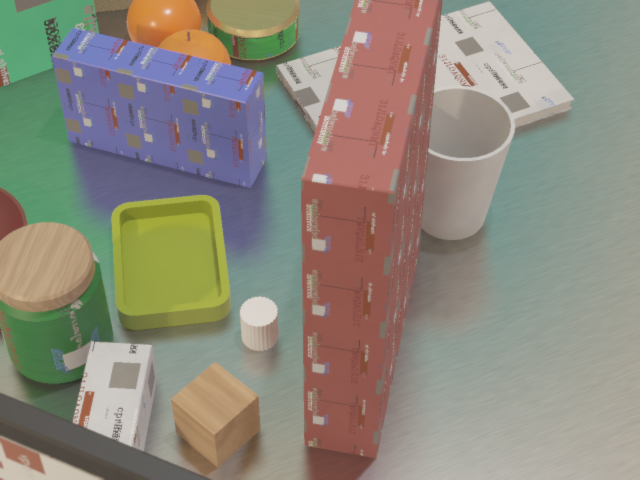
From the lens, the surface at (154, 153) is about 1058 millimeters away.
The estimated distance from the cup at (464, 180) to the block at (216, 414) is 258 millimeters.
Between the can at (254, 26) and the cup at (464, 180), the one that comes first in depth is the cup.
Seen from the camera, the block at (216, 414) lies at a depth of 855 millimeters.
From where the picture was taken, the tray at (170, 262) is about 994 millimeters away.
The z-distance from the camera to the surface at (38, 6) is 1093 millimeters.
